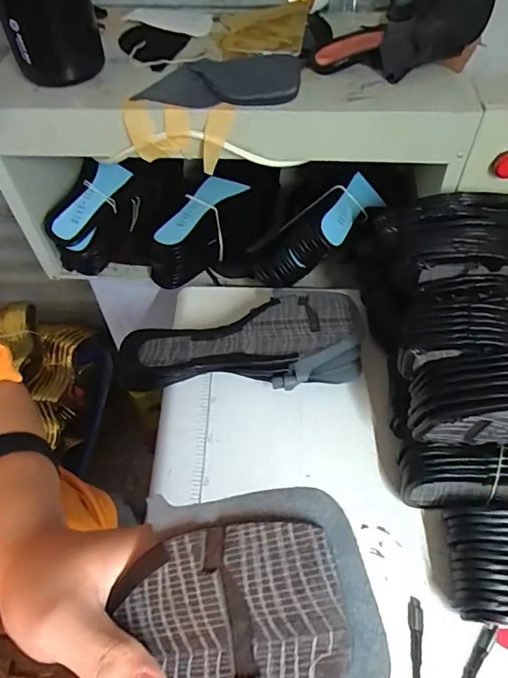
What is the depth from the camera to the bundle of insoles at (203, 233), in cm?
71.3
